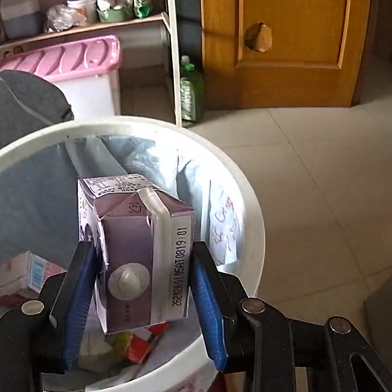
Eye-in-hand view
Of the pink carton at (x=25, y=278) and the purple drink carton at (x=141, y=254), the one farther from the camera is the pink carton.
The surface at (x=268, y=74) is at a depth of 1.144 m.
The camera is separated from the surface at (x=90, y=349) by 0.223 m.
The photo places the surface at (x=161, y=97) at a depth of 1.291 m.
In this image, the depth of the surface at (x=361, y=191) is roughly 0.935 m.
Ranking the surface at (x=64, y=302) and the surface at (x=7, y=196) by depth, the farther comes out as the surface at (x=7, y=196).
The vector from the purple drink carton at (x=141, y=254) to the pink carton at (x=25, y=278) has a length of 0.148 m.
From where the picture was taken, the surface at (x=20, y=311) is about 0.069 m away.
